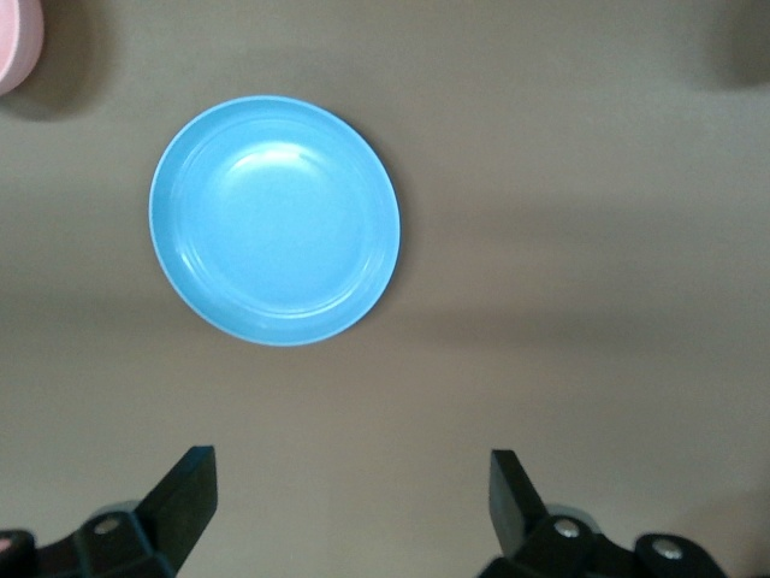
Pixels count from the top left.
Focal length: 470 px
**Question:** In this picture, how far from the camera is the blue plate at x=274, y=220? Round it.
**Answer:** Estimated at 0.38 m.

**Question:** how much do i slide the jaws over and up or down so they're lined up on the blue plate at x=274, y=220
Round it.
**Answer:** About 0.08 m left and 0.09 m up.

